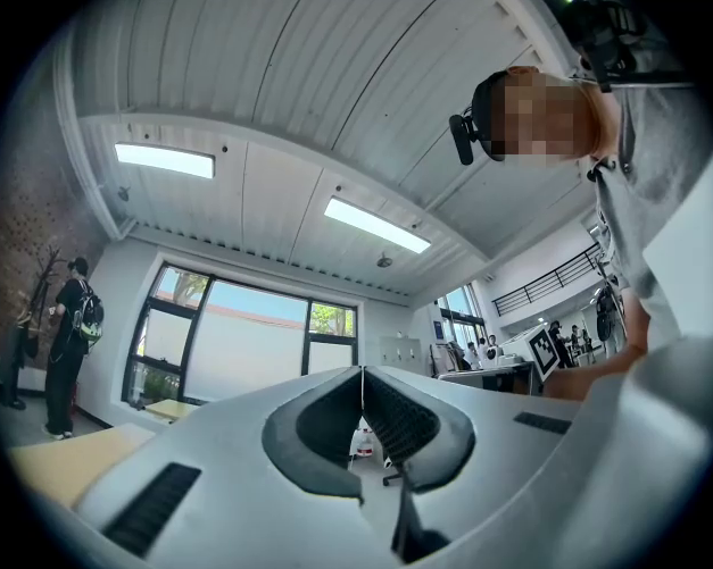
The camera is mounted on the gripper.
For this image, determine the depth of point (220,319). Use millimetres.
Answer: 2171 mm
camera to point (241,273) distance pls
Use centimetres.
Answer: 231.4 cm
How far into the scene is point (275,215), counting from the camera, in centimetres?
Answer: 183.2 cm
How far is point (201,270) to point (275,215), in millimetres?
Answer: 1629 mm
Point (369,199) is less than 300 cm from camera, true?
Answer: yes
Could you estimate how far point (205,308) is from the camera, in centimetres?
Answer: 210.2 cm
